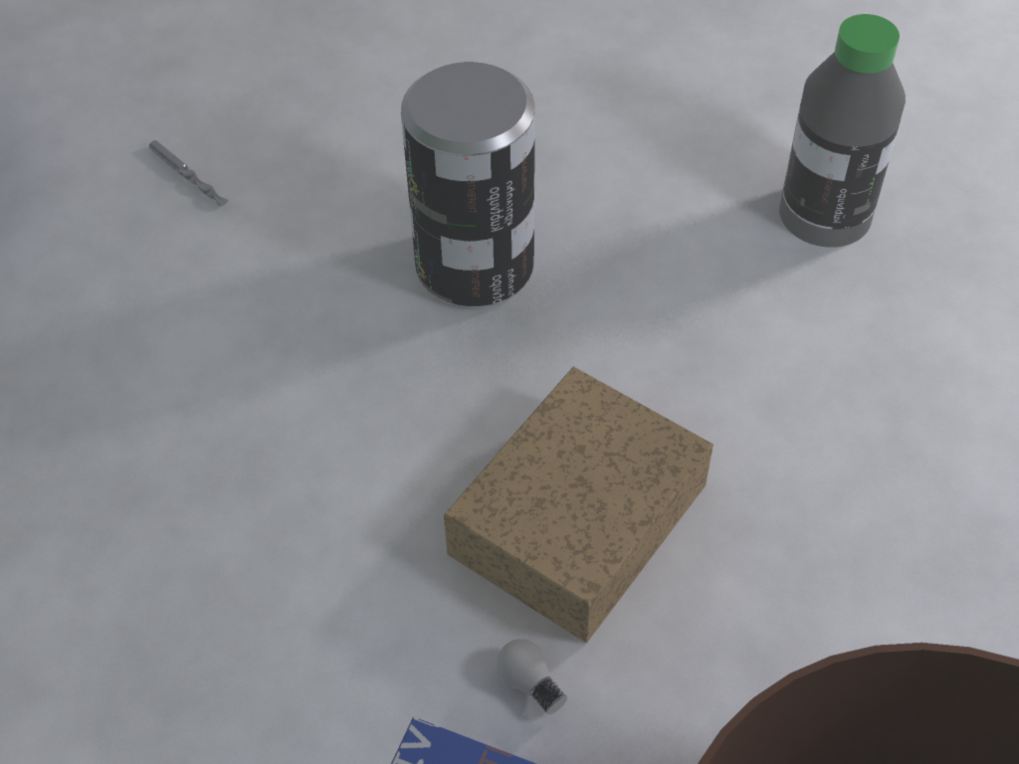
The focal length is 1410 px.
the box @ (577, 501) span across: 87 millimetres
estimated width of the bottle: 50 millimetres
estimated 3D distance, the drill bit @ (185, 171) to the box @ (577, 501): 336 millimetres
